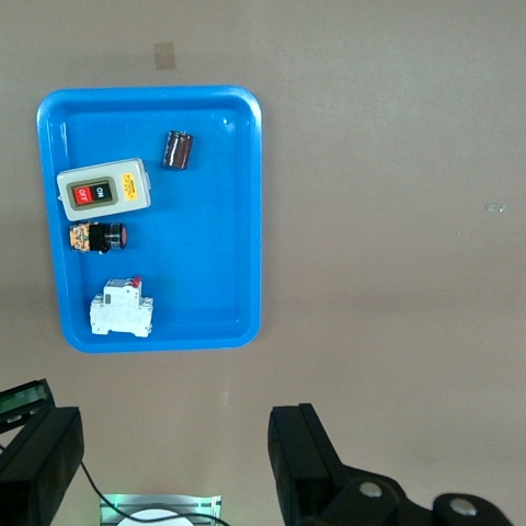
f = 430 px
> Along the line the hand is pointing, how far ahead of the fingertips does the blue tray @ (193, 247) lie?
Around 16.1 in to go.
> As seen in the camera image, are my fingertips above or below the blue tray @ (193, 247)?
In the camera image, the fingertips are below the blue tray @ (193, 247).
